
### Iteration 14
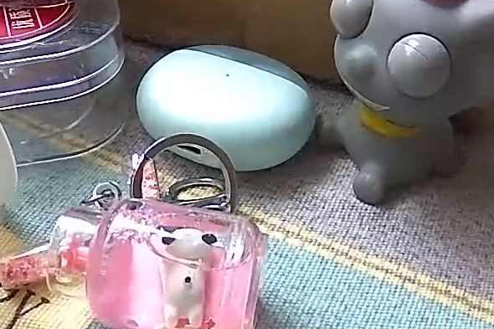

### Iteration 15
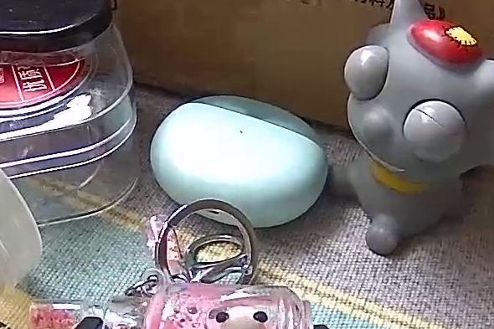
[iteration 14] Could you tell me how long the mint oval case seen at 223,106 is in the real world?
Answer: 2.4in
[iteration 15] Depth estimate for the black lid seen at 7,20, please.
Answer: 7.8in
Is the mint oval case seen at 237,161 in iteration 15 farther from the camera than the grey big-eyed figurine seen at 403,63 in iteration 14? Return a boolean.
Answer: true
